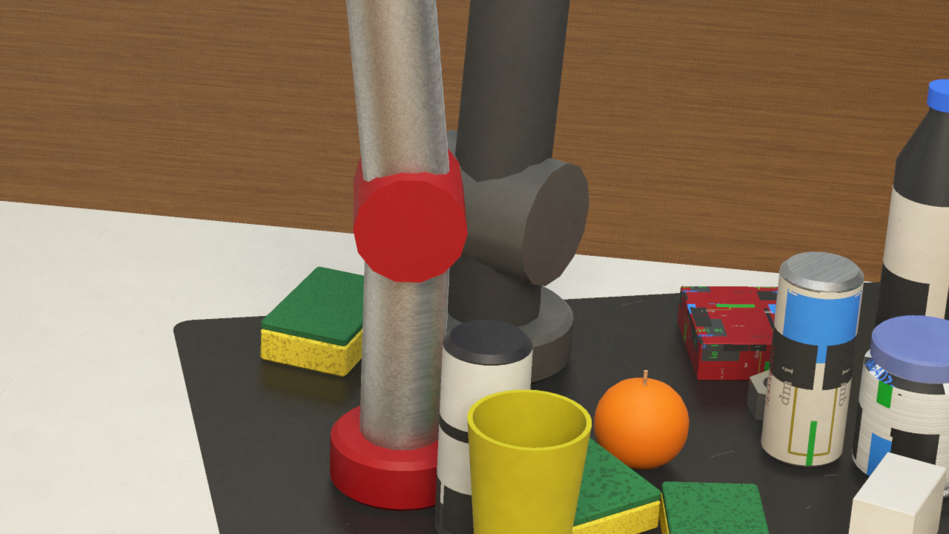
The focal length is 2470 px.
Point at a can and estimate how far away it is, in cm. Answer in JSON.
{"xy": [812, 359], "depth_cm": 155.4}
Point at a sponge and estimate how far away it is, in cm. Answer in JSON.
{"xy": [317, 324], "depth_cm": 168.1}
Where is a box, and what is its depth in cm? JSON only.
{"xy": [727, 329], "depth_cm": 170.4}
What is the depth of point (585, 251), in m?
3.945
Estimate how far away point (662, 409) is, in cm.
155.4
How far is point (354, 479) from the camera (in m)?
1.519
